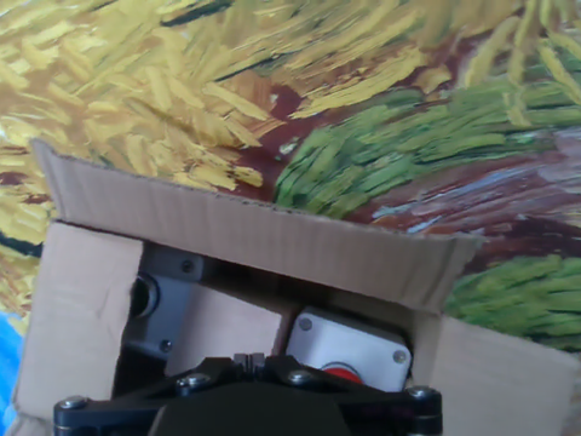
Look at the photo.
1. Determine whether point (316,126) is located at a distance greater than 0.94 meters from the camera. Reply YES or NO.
NO
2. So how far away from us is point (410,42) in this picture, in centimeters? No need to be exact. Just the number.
41
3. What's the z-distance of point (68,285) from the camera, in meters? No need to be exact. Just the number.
0.28
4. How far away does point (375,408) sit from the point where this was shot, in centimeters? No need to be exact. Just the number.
13
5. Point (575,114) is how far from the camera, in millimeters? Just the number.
395
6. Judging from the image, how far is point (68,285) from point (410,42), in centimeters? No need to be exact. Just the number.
29
